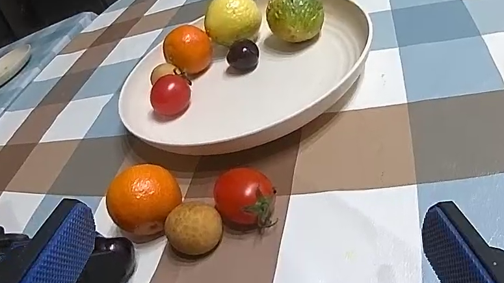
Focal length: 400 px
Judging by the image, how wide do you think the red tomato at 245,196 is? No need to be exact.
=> 30 mm
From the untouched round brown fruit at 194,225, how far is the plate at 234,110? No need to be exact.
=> 112 mm
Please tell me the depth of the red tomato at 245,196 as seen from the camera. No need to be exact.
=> 185 mm
